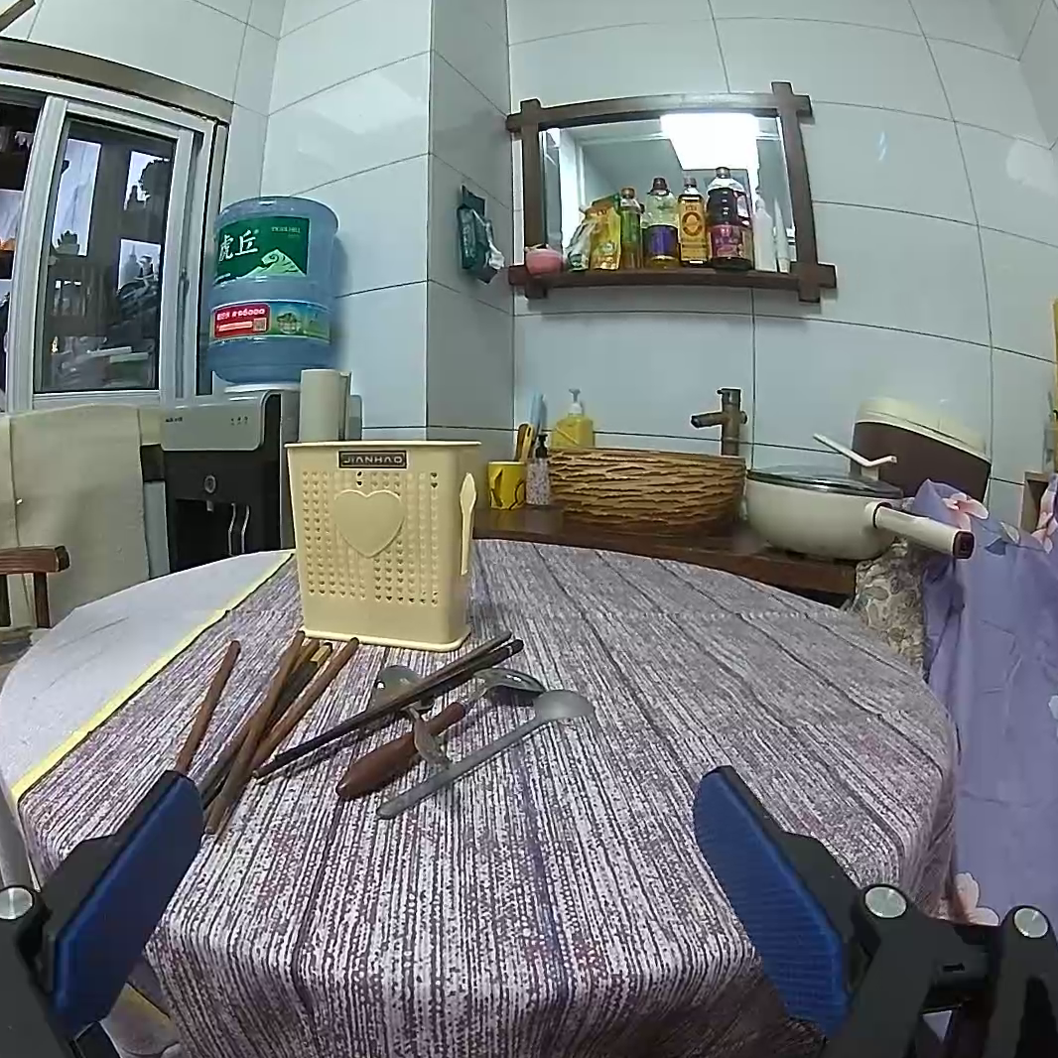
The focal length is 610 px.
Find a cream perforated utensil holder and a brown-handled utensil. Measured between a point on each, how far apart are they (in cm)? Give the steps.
Cream perforated utensil holder: pixel (381, 515), depth: about 43.9 cm
Brown-handled utensil: pixel (232, 650), depth: about 43.6 cm
Difference across the image: about 15.0 cm
Depth difference = 43.9 - 43.6 = 0.3 cm
Total distance = sqrt(difference across the image^2 + depth difference^2) = sqrt(15.0^2 + 0.3^2) = 15.0 cm
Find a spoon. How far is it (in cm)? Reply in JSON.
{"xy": [557, 704], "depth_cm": 35.7}
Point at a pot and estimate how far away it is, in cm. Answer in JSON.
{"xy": [828, 515], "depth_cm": 76.6}
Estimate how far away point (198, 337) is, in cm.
121.2
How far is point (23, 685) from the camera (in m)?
0.358
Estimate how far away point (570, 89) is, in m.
1.154
